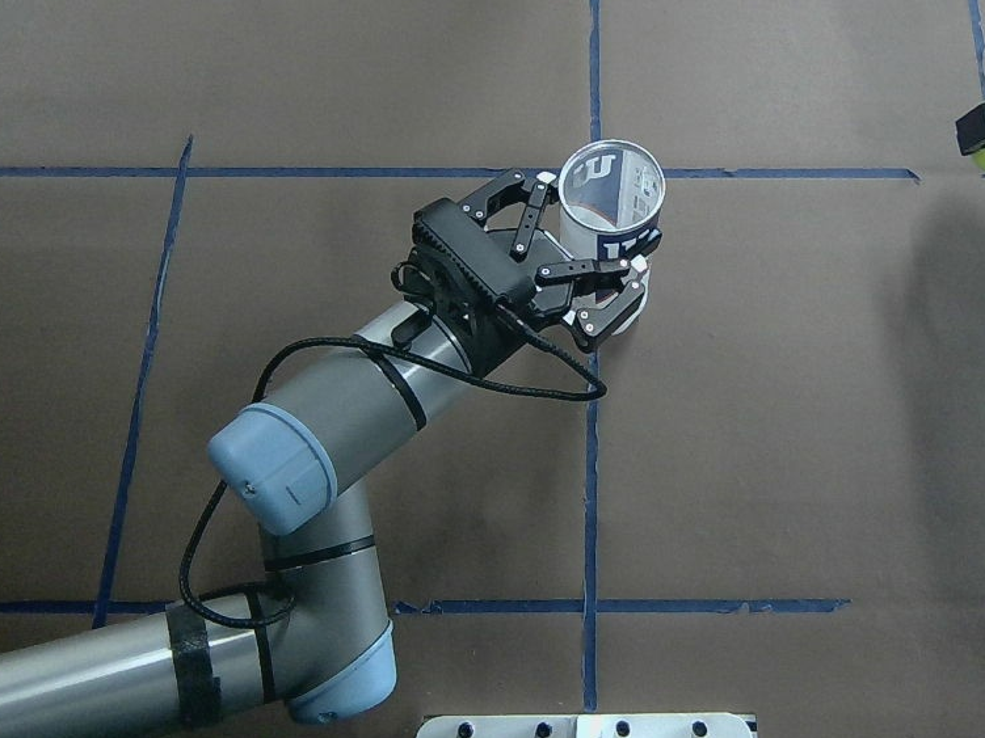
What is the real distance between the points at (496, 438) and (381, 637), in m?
0.215
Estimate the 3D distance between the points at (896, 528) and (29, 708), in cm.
63.1
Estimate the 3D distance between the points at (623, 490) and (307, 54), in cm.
54.7
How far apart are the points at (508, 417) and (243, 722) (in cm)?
31.4
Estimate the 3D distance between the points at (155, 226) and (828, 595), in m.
0.696
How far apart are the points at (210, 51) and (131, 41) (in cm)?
8.3
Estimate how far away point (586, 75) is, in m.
0.934
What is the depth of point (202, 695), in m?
0.568
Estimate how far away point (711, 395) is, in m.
0.819
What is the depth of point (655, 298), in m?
0.850
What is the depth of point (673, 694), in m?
0.732
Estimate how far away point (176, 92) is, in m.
0.926
